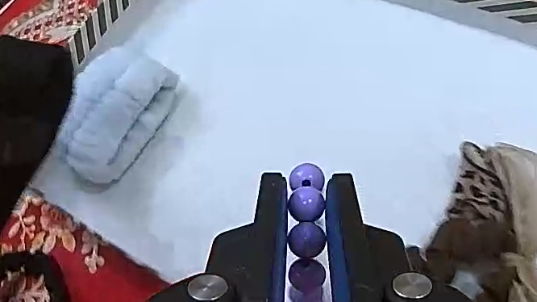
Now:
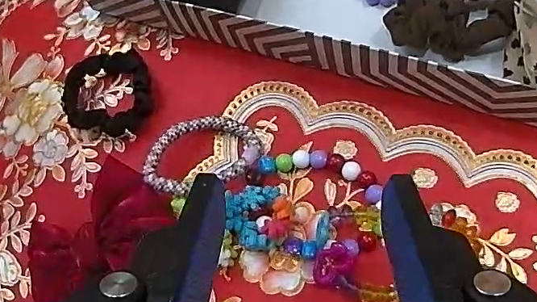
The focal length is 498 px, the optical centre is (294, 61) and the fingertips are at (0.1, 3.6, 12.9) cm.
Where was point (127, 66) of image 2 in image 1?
[48, 271]
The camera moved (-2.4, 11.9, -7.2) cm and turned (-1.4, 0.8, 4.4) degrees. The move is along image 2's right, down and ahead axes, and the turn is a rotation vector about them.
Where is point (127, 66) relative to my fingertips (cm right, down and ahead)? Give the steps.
Same point in image 1: (48, 271)
Lens distortion: too large to triangulate
Estimated depth ≈ 30.4 cm
Right of the camera ≈ -10.6 cm
Down from the camera ≈ 0.3 cm
Offset = (right, down, depth) − fingertips = (-10.6, 0.3, 30.4) − (0.1, 3.6, 12.9) = (-10.7, -3.3, 17.5) cm
If I closed now, would that point be between the fingertips? no
